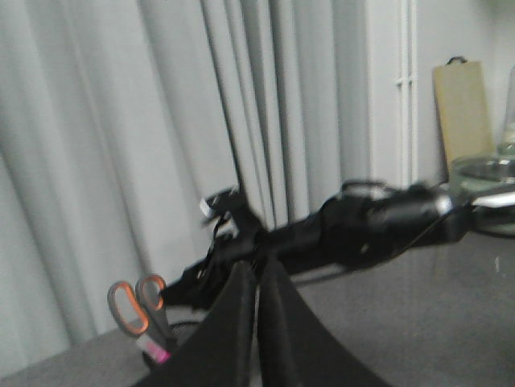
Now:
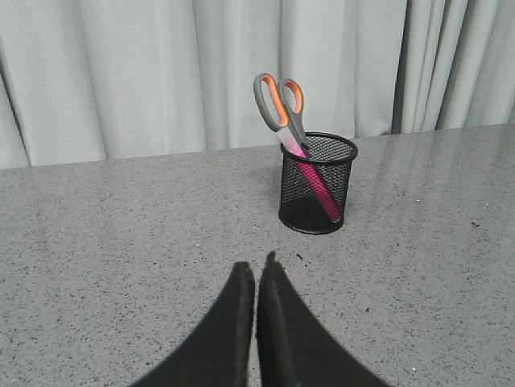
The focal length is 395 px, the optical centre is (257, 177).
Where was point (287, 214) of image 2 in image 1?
out of view
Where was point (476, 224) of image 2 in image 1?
hidden
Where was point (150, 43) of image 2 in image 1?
out of view
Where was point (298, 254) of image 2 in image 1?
out of view
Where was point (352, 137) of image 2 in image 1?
hidden
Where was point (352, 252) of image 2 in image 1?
out of view
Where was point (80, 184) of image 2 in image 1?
out of view
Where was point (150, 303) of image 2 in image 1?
out of view
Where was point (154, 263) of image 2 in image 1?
out of view
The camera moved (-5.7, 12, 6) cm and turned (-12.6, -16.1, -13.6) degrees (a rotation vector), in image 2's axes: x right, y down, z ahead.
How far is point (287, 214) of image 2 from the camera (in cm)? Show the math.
Same point in image 1: out of view, so can't triangulate
Estimated depth ≈ 48.0 cm
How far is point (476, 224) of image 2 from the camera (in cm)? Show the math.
Same point in image 1: hidden, so can't triangulate
Estimated depth ≈ 49.5 cm
